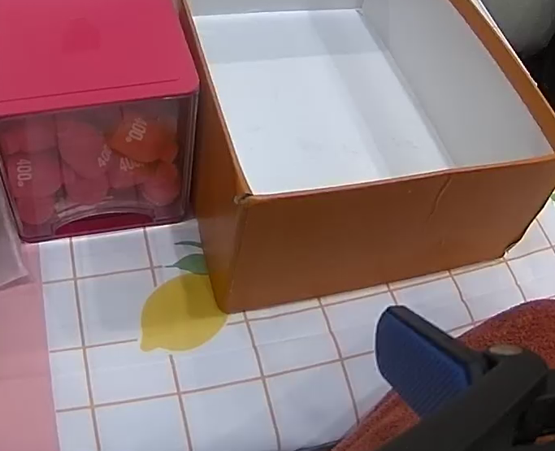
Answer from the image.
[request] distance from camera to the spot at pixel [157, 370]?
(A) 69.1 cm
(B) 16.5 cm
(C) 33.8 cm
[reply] C
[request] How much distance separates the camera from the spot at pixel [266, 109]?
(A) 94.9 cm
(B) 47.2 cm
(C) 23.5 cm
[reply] B
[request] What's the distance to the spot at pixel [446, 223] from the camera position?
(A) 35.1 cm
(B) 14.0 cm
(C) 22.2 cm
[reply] A
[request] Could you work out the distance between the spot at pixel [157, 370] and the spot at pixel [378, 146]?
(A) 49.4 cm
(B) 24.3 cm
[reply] B
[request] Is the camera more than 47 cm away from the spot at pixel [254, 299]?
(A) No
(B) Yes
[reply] A
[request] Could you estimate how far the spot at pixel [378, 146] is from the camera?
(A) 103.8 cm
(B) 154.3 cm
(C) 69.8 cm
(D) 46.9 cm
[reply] D
